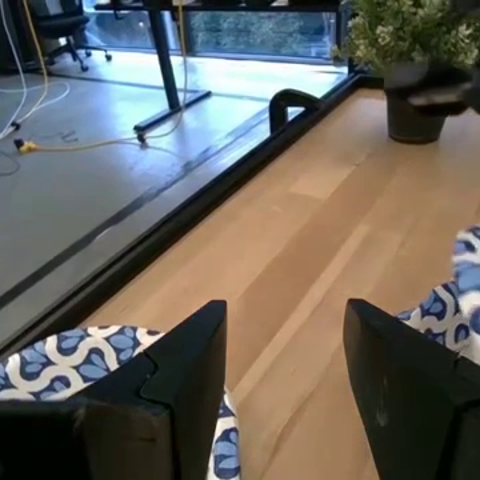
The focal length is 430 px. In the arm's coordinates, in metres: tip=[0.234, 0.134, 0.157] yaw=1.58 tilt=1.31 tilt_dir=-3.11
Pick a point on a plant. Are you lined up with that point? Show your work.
Plant: at (403, 31)
Where the gripper would land if lowered straight down: below the picture
Gap right in the picture: about 0.150 m
Gap up in the picture: about 0.415 m
Picture right, in the arm's axes = (cos(yaw), sin(yaw)) = (cos(1.58), sin(1.58)) = (-0.009, 1.000)
Picture up, in the arm's axes = (-sin(yaw), cos(yaw)) = (-1.000, -0.009)
Move = gap right * picture right + gap up * picture up = 0.150 * (-0.009, 1.000) + 0.415 * (-1.000, -0.009) = (-0.416, 0.146) m
Goal = tip + move = (0.234, 0.134) + (-0.416, 0.146) = (-0.182, 0.280) m
Length of the move = sqrt((-0.416)^2 + 0.146^2) = 0.441 m
Lined up (within 0.02 m)? 0.441 >= 0.02, so no
